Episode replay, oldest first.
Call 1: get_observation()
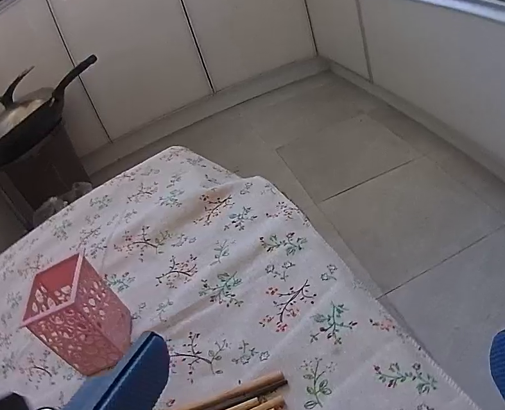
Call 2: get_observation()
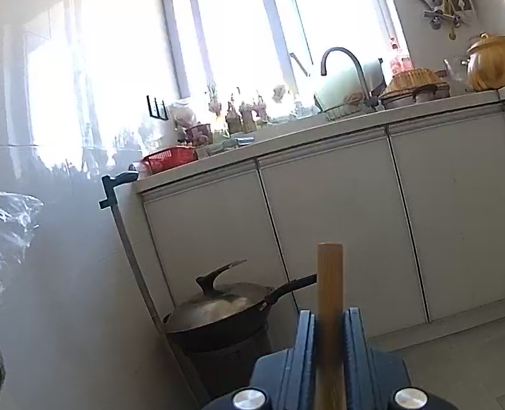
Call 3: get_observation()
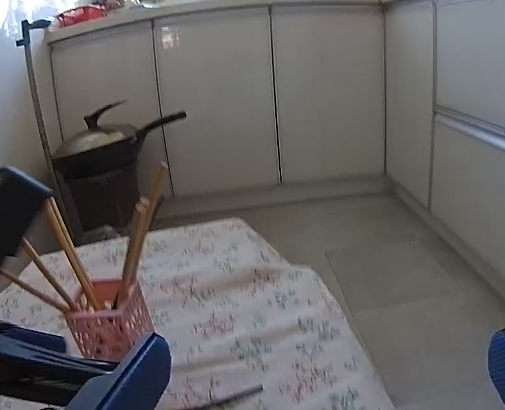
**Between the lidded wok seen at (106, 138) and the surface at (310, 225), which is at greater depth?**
The surface at (310, 225).

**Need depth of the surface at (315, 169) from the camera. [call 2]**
Approximately 45.6 in.

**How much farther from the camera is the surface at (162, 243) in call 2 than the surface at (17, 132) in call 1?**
13.0 in.

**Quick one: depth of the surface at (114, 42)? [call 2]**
Approximately 50.6 in.

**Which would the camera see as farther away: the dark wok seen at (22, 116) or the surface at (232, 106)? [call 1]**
The surface at (232, 106).

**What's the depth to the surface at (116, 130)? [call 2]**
Approximately 47.9 in.

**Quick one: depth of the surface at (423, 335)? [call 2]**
Approximately 45.8 in.

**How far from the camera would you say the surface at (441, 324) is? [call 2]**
Approximately 45.2 in.

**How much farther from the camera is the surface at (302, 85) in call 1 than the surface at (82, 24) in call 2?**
12.6 in.

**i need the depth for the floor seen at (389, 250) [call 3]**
Approximately 43.0 in.

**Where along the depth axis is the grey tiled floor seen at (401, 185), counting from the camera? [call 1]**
Approximately 32.7 in.

